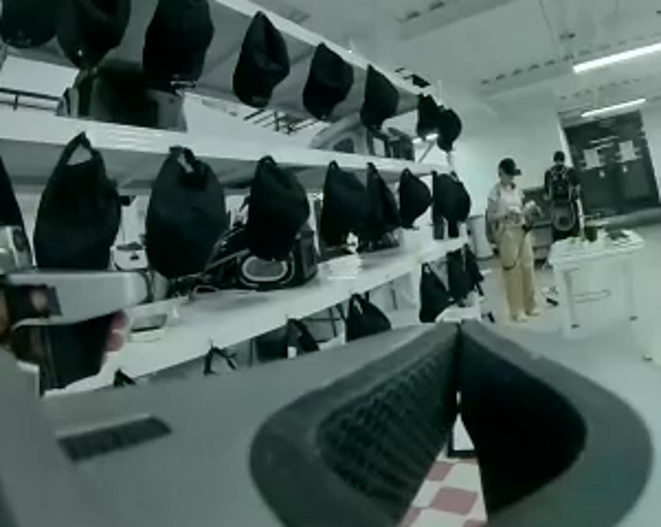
From the viewpoint of this photo, the point at 532,163 is 374 cm away.
Out of the point at 286,9 and the point at 615,71, closest to the camera is the point at 286,9.
The point at 657,286 is at a depth of 221 cm.
From the camera's viewpoint, the closer of the point at 273,185 and the point at 378,12 is the point at 273,185.
The image puts the point at 398,29 at a depth of 234 cm.
Taking depth into account, the point at 657,286 and the point at 615,71 are 277 cm apart.
